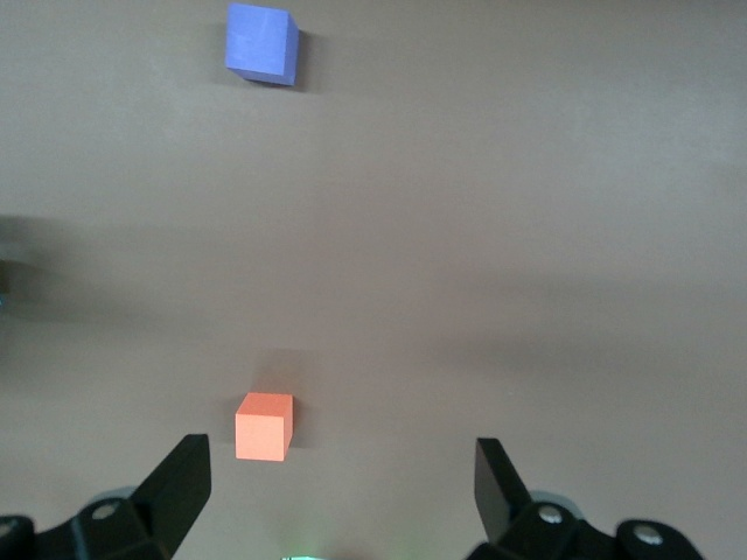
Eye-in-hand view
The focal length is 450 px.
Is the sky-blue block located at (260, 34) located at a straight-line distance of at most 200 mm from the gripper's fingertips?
no
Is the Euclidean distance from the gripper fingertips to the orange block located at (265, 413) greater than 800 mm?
no
